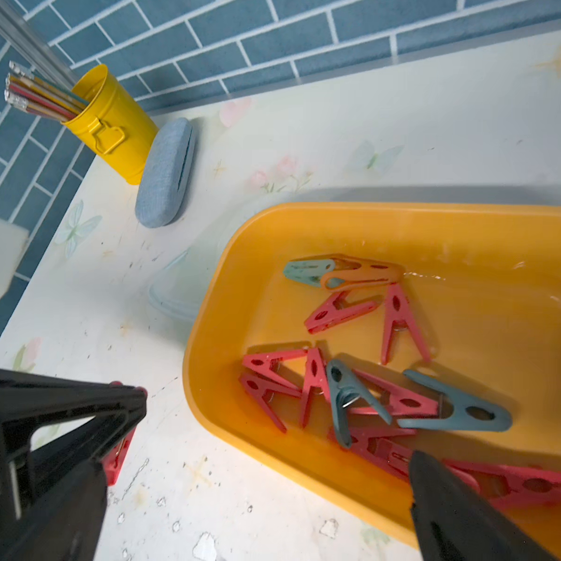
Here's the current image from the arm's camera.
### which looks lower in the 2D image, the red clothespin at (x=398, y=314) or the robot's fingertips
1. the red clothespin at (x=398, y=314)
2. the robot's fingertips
2

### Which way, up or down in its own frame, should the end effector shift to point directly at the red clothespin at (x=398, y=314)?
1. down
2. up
1

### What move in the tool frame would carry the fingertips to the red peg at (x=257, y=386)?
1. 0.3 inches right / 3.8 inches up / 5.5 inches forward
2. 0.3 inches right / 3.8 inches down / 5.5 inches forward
2

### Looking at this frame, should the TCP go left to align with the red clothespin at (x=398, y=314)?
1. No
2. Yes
1

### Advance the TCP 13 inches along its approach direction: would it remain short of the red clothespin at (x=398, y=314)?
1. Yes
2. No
2

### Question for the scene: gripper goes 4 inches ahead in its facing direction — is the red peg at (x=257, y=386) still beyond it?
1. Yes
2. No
1

